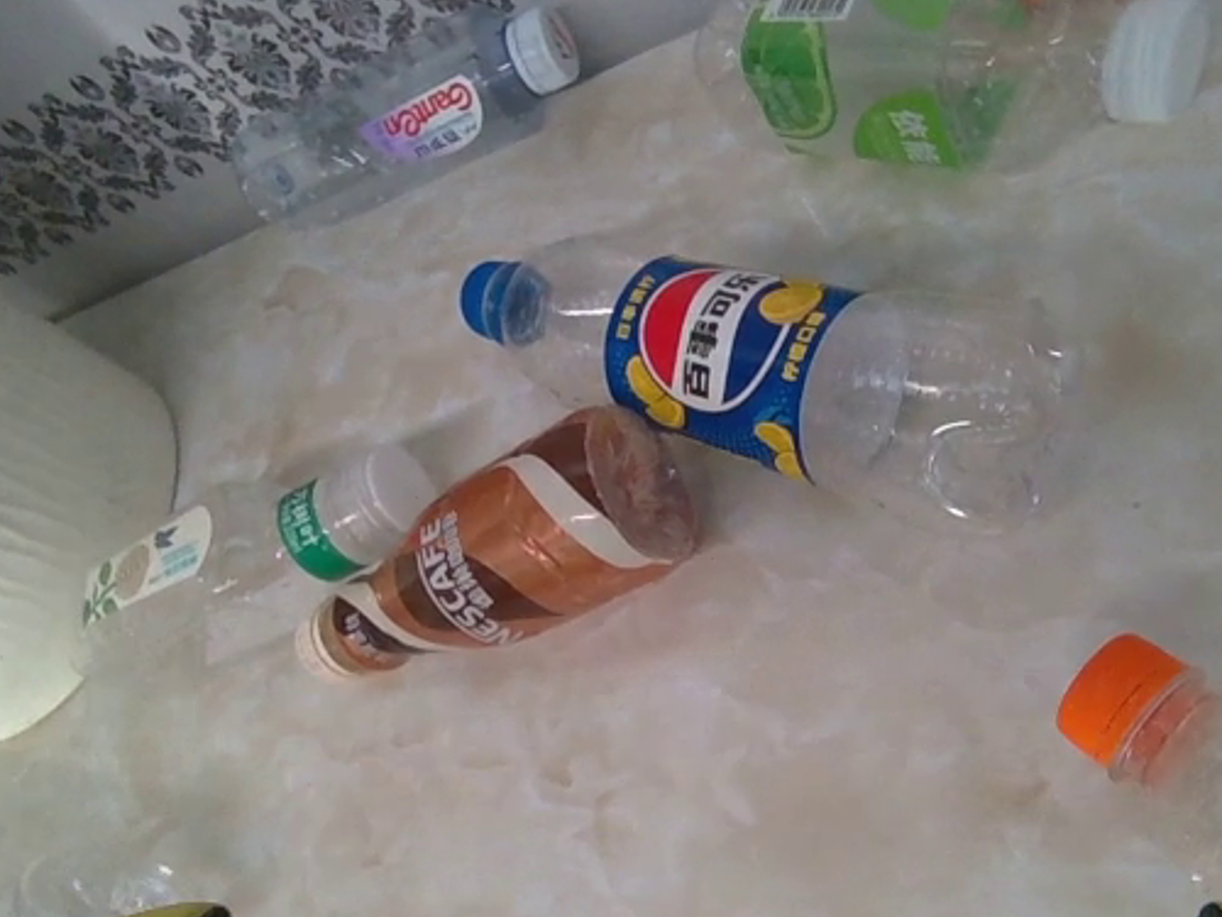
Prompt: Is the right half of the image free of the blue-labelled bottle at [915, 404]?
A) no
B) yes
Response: A) no

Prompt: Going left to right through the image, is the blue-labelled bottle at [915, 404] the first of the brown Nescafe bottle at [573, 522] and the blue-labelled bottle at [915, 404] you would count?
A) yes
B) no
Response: B) no

